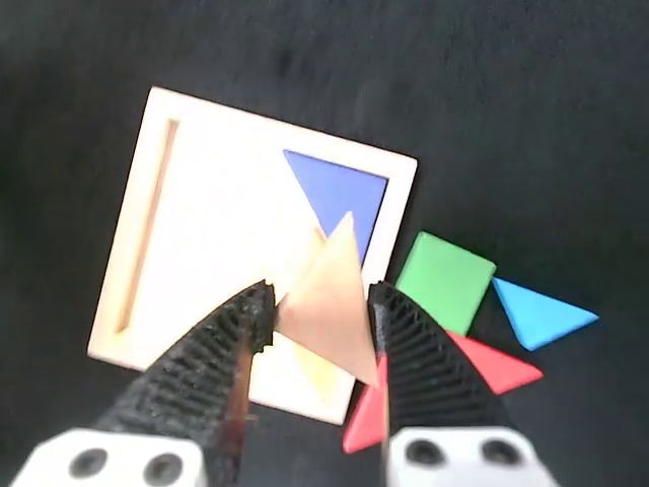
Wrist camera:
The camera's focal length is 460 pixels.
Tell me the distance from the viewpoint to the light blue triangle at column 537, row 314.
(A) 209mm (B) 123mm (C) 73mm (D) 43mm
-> A
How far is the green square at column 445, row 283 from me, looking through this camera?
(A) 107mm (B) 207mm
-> B
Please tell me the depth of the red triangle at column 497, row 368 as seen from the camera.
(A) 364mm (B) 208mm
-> B
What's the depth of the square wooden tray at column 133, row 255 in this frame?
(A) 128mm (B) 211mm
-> B
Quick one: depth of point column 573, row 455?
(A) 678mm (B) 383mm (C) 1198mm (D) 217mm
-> D
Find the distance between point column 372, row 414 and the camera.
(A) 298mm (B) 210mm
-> B
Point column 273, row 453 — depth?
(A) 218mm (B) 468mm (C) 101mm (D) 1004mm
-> A
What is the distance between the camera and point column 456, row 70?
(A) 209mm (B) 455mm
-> A
